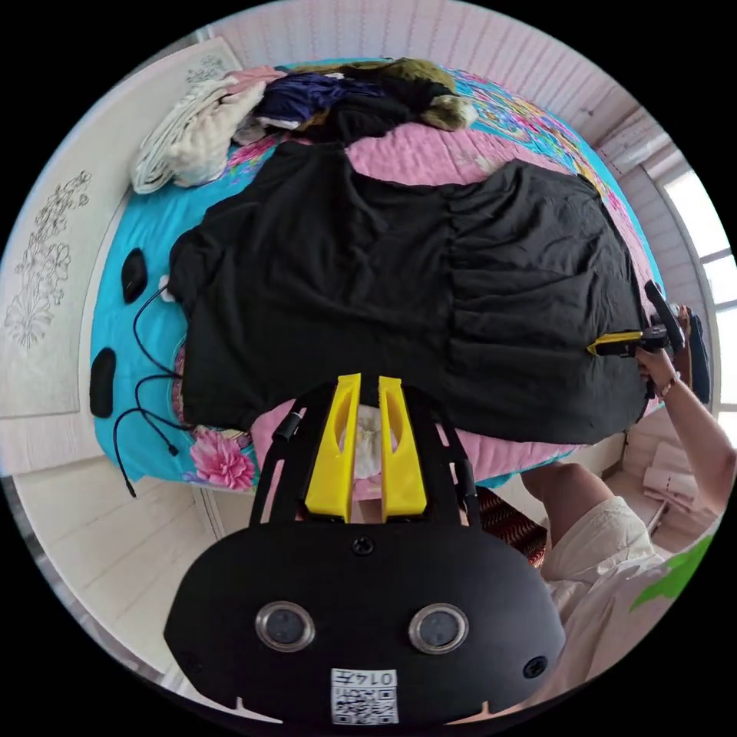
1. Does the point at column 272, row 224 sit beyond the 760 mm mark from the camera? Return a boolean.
false
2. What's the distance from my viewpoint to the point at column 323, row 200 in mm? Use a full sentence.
In this image, the depth of the point at column 323, row 200 is roughly 317 mm.
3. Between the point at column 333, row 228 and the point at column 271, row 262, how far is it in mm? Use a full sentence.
The point at column 271, row 262 and the point at column 333, row 228 sit about 124 mm from each other.
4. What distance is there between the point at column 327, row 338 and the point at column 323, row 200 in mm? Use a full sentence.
From the point at column 327, row 338 to the point at column 323, row 200 it is 270 mm.
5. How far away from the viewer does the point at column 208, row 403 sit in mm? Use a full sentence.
From the lens, the point at column 208, row 403 is about 306 mm away.
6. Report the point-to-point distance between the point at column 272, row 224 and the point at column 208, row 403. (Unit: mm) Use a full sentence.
The distance of the point at column 272, row 224 from the point at column 208, row 403 is about 339 mm.
